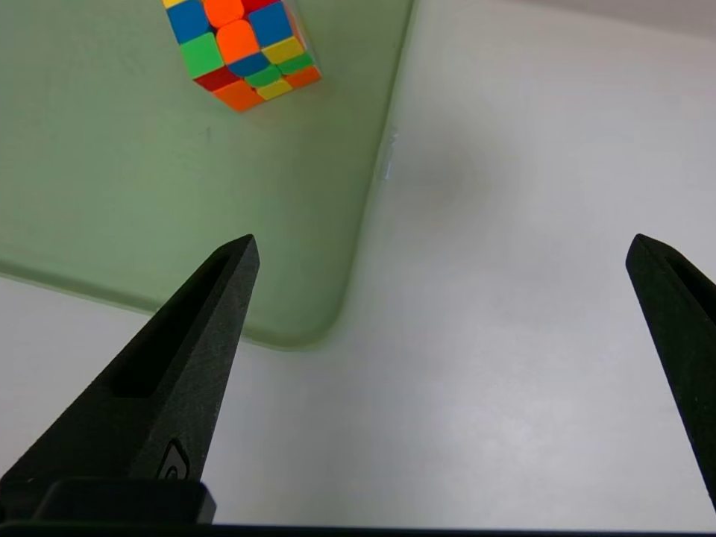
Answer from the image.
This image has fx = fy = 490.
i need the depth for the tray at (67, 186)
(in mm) 316
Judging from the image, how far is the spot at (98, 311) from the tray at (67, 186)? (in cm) 8.0
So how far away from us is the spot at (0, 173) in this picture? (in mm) 323
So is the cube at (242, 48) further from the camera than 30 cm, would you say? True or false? false
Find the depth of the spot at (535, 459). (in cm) 27.3
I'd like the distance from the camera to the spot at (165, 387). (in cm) 7.7
